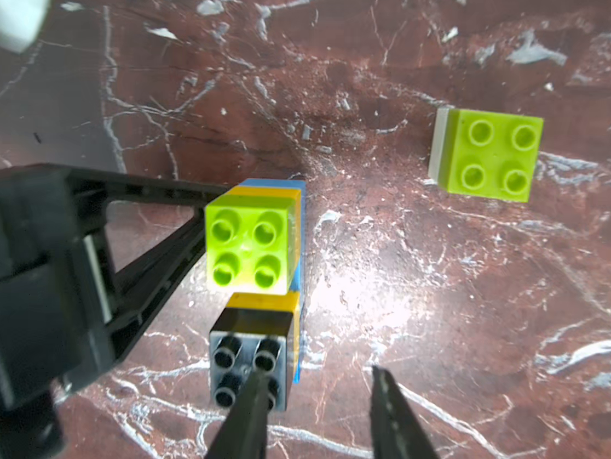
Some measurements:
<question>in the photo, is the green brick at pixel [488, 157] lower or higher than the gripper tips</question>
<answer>higher</answer>
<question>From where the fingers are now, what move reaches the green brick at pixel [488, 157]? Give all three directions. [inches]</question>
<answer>right by 2.6 inches, up by 1.2 inches and forward by 2.8 inches</answer>
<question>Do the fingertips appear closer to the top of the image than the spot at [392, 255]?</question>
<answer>no</answer>
